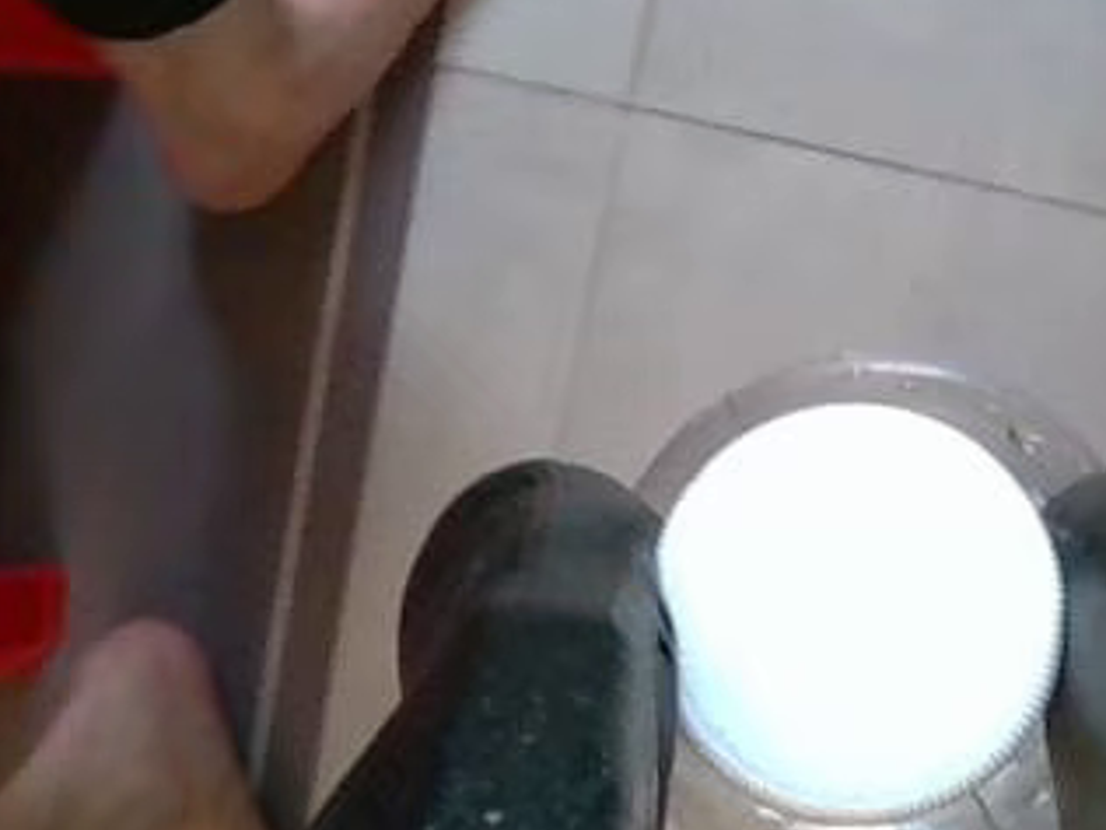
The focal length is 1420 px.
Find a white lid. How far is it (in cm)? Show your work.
Location: (862, 576)
Edge pixels: (832, 408), (898, 813)
Span in the image = √((898 - 832)² + (813 - 408)²) = 410 px
Physical span ≈ 2.7 cm
Depth = focal length · physical span / span in the image = 1420 · 2.7 / 410 = 9.4 cm
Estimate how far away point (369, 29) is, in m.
0.59
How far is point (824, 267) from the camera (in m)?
0.65
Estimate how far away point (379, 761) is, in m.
0.07
